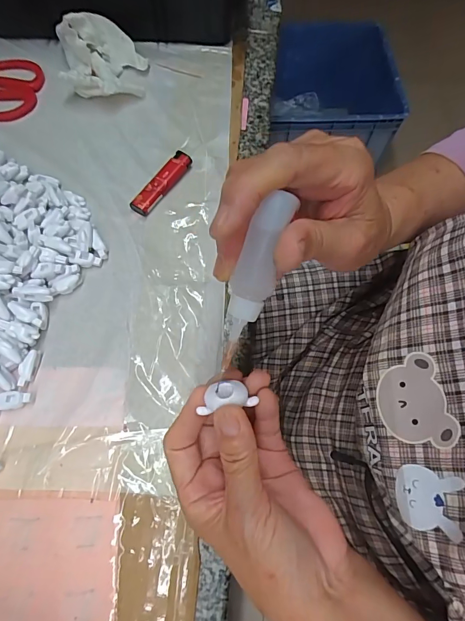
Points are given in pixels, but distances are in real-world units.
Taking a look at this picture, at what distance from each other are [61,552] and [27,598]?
0.031 meters

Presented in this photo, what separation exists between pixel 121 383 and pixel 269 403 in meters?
0.129

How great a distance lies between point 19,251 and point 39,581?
239mm

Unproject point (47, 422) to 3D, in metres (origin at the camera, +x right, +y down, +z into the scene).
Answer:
(-0.137, 0.083, 0.268)

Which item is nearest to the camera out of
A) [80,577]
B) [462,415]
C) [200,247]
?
[462,415]

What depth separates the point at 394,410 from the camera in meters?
0.215

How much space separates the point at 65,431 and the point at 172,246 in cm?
17.5

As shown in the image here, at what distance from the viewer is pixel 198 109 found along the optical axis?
0.402 meters

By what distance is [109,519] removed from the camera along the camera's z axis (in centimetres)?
24.4

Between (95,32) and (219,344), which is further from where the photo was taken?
(95,32)

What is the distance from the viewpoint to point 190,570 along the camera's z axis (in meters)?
0.234

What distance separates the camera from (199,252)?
33.4 centimetres

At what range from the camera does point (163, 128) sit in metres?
0.386

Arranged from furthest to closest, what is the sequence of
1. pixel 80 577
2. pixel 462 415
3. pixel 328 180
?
pixel 80 577
pixel 462 415
pixel 328 180

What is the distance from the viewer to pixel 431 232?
0.243 metres

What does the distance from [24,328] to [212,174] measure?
22.1 cm

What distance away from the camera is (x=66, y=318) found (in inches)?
11.93

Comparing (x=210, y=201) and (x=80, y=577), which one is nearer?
(x=80, y=577)

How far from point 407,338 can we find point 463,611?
0.444 feet

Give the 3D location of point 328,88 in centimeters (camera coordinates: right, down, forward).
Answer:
(36.8, -85.1, 144.8)

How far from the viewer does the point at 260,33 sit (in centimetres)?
47.8

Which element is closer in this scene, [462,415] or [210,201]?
[462,415]

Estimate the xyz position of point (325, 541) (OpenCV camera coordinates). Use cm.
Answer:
(5.0, 12.4, 19.3)
